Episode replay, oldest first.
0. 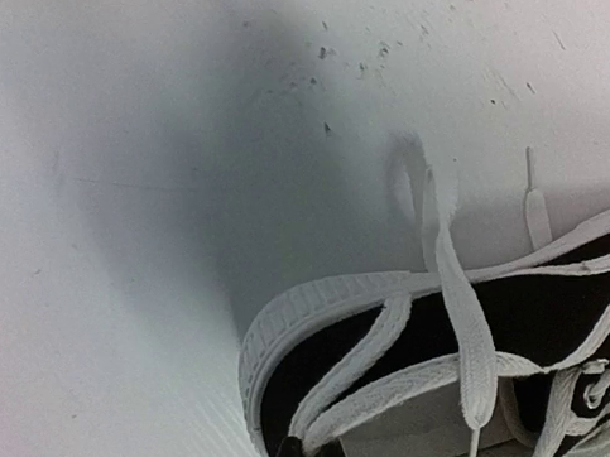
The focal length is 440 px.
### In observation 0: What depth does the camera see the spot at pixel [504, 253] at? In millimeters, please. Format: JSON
{"estimate_mm": 179}

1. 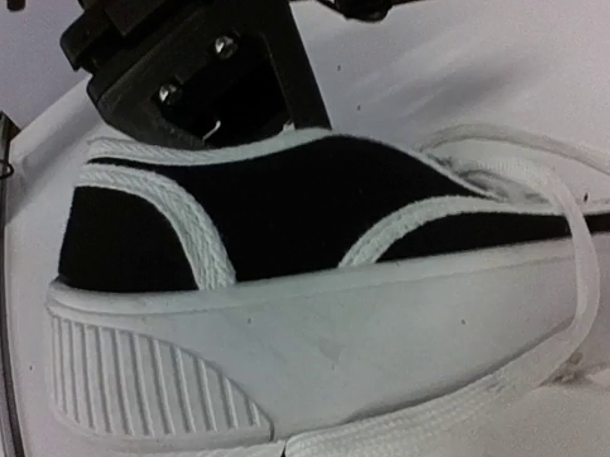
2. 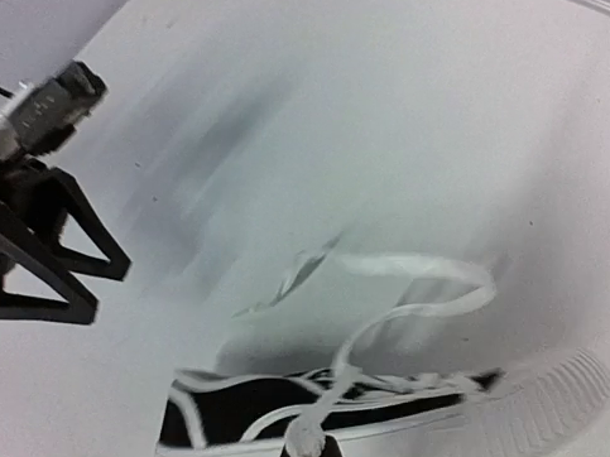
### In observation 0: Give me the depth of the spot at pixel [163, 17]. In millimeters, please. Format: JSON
{"estimate_mm": 179}

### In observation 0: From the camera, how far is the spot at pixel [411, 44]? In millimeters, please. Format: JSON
{"estimate_mm": 175}

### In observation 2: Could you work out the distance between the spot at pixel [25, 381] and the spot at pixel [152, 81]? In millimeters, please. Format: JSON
{"estimate_mm": 347}

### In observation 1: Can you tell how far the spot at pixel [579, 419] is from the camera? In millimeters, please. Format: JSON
{"estimate_mm": 151}

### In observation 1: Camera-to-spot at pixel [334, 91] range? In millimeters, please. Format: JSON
{"estimate_mm": 308}

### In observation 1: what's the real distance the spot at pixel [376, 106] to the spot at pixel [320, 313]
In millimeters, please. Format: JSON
{"estimate_mm": 228}

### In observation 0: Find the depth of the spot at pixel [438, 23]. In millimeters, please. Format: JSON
{"estimate_mm": 174}

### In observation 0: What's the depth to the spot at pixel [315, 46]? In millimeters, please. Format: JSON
{"estimate_mm": 177}

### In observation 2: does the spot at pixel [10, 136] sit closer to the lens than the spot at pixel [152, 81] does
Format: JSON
{"estimate": true}

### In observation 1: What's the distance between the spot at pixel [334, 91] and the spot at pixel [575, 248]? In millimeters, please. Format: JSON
{"estimate_mm": 244}

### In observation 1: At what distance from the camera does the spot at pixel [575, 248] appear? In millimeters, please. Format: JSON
{"estimate_mm": 92}

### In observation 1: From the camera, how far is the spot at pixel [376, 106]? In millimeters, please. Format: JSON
{"estimate_mm": 287}

